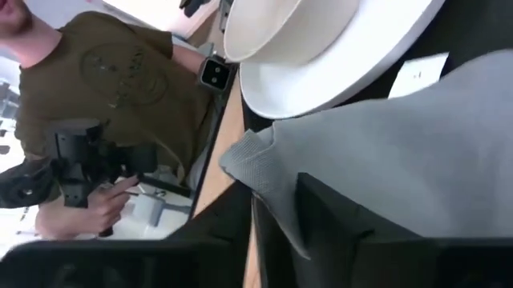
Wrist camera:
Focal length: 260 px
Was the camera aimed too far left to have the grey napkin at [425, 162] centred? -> yes
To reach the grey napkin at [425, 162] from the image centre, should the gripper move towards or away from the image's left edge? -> away from
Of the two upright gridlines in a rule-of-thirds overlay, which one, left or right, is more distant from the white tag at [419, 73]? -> left
